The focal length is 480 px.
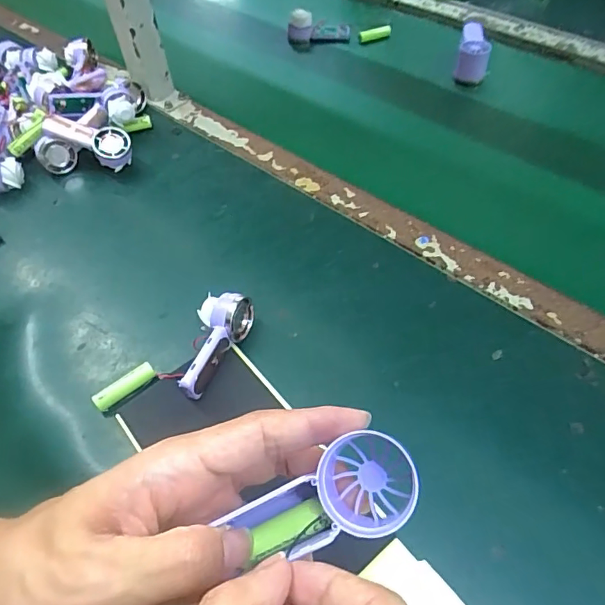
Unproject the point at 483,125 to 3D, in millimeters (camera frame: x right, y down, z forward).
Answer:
(231, -226, 613)

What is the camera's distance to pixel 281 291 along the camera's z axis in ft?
1.472

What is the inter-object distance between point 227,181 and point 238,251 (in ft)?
0.366

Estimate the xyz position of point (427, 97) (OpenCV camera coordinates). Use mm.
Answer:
(166, -273, 639)

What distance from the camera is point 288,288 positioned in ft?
1.480

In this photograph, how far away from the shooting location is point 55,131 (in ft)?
1.797

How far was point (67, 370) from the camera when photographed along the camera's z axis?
402 millimetres

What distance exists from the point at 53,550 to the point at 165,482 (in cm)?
4.4

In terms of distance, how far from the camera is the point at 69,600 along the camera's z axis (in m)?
0.163

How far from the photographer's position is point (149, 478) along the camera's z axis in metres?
0.191

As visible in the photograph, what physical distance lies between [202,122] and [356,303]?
354 millimetres

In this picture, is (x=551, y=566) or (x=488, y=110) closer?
(x=551, y=566)

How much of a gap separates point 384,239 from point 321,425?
0.304 metres

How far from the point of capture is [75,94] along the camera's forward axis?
0.573 metres

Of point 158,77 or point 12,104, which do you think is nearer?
point 12,104

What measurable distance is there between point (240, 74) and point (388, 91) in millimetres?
236

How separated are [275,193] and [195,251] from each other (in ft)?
0.373

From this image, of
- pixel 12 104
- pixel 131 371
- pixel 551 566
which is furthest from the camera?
pixel 12 104

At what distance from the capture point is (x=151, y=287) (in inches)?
18.18

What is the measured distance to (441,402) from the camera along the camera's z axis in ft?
1.232

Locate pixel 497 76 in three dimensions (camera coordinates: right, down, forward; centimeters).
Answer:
(27.2, -31.6, 67.1)

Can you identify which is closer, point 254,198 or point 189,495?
point 189,495

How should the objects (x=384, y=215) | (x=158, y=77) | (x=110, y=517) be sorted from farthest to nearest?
(x=158, y=77) > (x=384, y=215) > (x=110, y=517)
